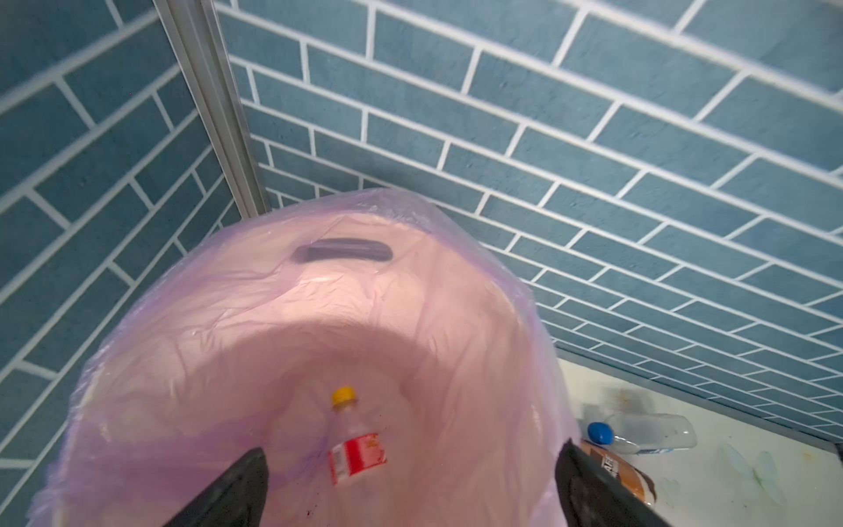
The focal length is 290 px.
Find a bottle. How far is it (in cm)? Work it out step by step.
Location: (628, 432)
Edge pixels: (588, 433), (695, 433)
Span in the image = 695 - 588 = 107 px
True span ~ 16.8 cm
Depth = focal length * true span / span in the image = 290 * 16.8 / 107 = 45.5 cm
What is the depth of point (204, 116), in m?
0.330
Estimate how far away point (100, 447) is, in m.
0.147
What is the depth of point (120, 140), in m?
0.257
